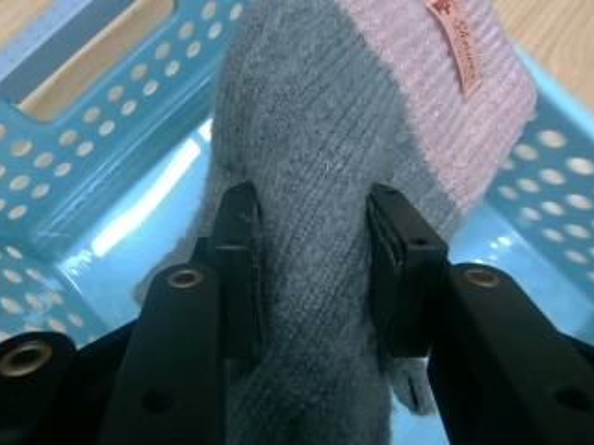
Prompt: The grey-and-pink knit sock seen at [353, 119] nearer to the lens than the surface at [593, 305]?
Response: Yes.

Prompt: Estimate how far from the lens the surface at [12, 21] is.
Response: Looks like 21.9 cm.

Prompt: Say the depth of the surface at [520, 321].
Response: Estimated at 6.4 cm.

